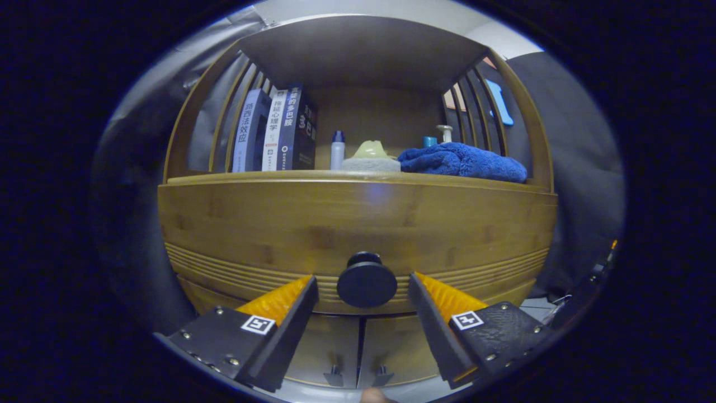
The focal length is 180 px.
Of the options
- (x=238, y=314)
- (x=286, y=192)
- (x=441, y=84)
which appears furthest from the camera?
(x=441, y=84)

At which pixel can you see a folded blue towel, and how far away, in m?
[464, 161], 0.170 m

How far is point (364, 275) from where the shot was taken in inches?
3.63

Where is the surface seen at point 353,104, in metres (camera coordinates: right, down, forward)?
(-0.025, -0.358, 0.467)

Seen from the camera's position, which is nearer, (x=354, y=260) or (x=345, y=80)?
(x=354, y=260)

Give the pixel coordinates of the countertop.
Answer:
(313, 176)

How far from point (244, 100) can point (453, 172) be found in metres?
0.43

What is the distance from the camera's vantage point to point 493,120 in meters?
0.27

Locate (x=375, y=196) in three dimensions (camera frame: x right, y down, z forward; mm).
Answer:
(9, -10, 128)

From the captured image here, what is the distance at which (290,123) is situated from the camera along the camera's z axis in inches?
12.29

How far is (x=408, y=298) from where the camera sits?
0.14 meters

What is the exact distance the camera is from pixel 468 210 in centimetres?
13.1

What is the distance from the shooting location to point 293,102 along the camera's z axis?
0.31m

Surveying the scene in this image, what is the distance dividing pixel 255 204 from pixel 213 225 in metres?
0.06

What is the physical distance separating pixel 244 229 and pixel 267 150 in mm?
264

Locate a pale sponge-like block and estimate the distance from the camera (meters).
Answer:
(371, 160), 0.188 meters

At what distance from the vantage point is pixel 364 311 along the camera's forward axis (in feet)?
0.45

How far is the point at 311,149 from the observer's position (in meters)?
0.44

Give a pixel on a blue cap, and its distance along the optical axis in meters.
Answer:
(339, 136), 0.388 meters

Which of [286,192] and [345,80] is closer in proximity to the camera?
[286,192]

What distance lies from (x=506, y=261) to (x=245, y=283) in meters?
0.26
